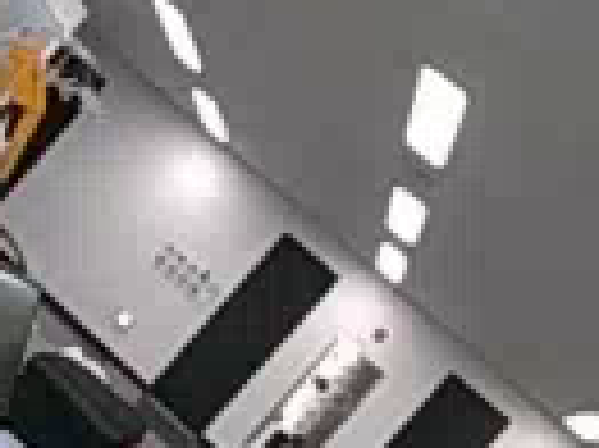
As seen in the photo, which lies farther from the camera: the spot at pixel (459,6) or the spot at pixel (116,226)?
the spot at pixel (116,226)
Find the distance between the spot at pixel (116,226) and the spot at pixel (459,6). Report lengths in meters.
5.09 m
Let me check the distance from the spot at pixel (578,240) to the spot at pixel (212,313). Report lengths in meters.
4.15 m
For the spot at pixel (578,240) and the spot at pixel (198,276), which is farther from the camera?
the spot at pixel (198,276)
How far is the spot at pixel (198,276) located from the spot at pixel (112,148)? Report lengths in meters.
1.39 m
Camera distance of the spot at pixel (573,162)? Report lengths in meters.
4.82 m
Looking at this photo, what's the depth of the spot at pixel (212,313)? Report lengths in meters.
8.97 m
